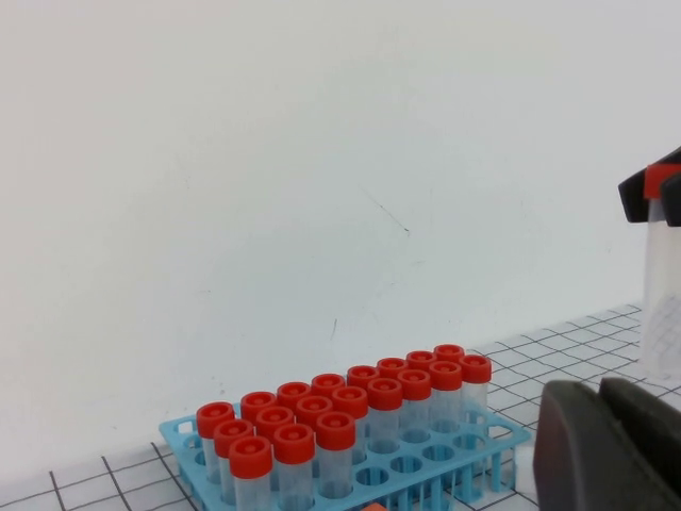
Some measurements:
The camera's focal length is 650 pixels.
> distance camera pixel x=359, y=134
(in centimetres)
78.3 centimetres.
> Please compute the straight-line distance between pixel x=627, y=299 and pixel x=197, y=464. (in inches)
33.5 inches.
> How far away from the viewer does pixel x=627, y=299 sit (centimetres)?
113.3 centimetres.
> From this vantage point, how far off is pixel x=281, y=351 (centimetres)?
78.3 centimetres.
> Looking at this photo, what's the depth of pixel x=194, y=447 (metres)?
0.589 metres.
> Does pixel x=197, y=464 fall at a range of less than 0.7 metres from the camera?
Yes.
